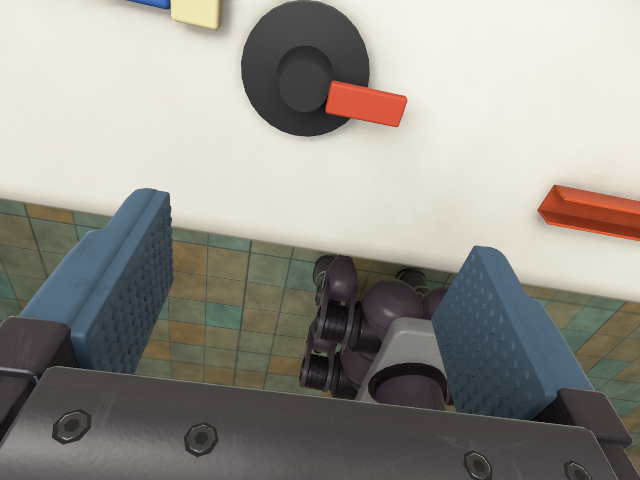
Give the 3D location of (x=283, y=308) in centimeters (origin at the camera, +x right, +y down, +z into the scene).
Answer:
(-16.0, 29.9, 170.2)

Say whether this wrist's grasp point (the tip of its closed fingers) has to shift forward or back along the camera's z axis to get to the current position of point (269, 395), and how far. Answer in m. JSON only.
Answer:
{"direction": "back", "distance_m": 0.067}

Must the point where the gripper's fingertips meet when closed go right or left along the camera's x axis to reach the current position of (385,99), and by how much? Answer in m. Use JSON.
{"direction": "right", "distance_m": 0.042}

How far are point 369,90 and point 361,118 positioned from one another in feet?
0.059

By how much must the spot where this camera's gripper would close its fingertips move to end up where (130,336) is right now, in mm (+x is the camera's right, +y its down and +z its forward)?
(-47, 16, -33)

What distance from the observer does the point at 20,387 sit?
64mm

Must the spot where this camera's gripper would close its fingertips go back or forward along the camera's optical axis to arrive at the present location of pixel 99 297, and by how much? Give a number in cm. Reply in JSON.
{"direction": "back", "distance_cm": 5.1}

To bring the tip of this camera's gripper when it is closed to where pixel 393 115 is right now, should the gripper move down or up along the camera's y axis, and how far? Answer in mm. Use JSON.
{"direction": "up", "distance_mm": 89}

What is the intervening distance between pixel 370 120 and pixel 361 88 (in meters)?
0.021

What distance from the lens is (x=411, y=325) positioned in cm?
87.2

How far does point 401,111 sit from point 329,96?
47 mm

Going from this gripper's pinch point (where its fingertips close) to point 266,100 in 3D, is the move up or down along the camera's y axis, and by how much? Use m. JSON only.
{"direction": "up", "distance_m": 0.109}

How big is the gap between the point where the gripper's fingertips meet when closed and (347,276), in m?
0.866

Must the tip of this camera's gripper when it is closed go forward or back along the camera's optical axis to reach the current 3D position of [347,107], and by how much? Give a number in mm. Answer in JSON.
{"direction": "forward", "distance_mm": 118}

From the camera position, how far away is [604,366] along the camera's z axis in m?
1.954

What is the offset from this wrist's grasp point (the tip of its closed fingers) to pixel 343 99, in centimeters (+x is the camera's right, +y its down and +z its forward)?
(1.6, -9.7, 11.5)

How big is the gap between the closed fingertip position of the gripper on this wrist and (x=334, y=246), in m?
0.255

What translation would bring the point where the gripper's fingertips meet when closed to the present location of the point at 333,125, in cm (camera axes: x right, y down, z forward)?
(1.1, -9.5, 16.4)

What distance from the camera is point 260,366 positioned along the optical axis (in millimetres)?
1977

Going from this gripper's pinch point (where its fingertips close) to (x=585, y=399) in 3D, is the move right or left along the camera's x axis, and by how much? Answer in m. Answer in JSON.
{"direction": "right", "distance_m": 0.058}
